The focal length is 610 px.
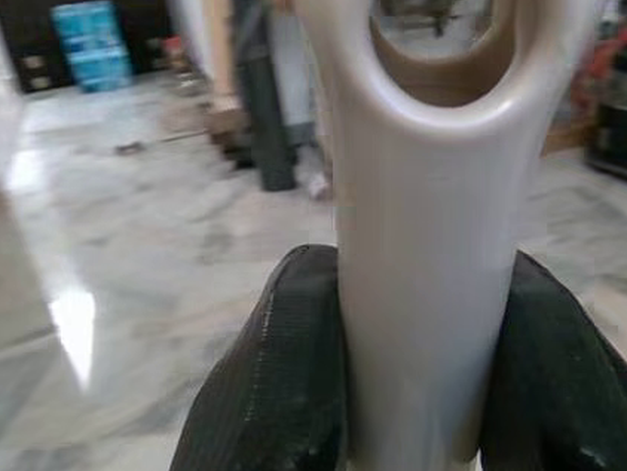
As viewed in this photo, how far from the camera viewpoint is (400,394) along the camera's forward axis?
7.3 centimetres

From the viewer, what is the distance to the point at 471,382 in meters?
0.073

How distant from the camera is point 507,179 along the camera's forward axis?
0.060 m

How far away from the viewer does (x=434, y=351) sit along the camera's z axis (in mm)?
69

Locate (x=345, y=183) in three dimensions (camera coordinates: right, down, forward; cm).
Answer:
(0.3, -0.6, 6.4)

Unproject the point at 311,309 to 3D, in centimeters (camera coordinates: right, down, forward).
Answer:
(0.0, 0.9, 7.2)

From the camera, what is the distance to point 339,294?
0.241 ft

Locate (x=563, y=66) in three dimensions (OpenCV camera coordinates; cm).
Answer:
(2.5, -1.7, 5.8)

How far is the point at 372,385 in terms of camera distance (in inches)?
2.92

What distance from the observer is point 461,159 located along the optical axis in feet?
0.190

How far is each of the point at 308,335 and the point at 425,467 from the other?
0.093ft

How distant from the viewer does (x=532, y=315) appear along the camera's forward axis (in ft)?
0.237

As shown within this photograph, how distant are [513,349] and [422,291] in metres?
0.016

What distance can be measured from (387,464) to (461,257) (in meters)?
0.035

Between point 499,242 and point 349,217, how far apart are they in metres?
0.016

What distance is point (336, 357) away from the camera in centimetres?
6.8

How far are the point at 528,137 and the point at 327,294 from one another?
3.1 cm
